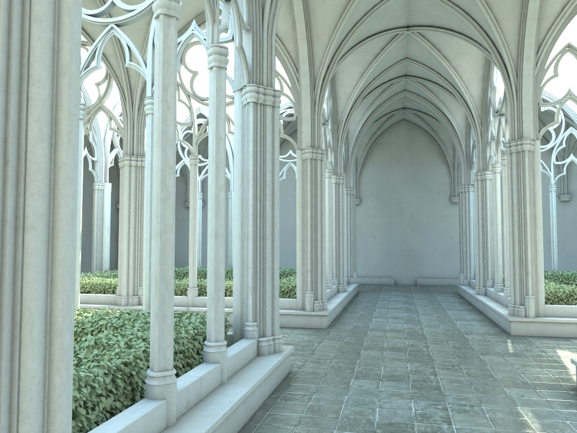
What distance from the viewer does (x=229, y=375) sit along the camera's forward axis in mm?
5599

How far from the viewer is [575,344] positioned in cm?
927

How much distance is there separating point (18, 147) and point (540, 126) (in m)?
23.2

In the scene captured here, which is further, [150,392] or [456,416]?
[456,416]

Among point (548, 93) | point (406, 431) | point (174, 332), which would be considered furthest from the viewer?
point (548, 93)

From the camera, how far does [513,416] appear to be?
540 cm

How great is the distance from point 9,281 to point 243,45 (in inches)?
212

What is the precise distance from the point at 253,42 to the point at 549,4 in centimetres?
675

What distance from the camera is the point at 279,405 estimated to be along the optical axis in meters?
5.77

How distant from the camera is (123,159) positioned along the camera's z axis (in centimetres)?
1253

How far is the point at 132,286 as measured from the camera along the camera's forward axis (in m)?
12.3

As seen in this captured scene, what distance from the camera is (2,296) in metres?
2.38

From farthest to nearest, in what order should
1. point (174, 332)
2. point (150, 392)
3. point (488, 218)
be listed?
point (488, 218) → point (174, 332) → point (150, 392)

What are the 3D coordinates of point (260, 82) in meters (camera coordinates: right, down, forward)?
(-0.40, -1.90, 7.08)

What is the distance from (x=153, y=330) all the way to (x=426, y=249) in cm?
2050

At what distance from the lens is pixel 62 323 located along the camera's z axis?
99.0 inches

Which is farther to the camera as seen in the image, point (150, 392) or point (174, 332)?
point (174, 332)

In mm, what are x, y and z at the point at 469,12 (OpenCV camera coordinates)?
(3993, -4490, 11015)

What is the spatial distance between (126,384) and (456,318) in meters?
10.0

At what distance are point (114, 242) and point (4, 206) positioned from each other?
2519cm

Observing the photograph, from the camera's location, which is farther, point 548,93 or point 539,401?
point 548,93

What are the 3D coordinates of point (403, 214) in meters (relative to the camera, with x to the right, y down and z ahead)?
(5.40, -0.09, 23.54)

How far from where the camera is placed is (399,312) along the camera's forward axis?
13.7 metres
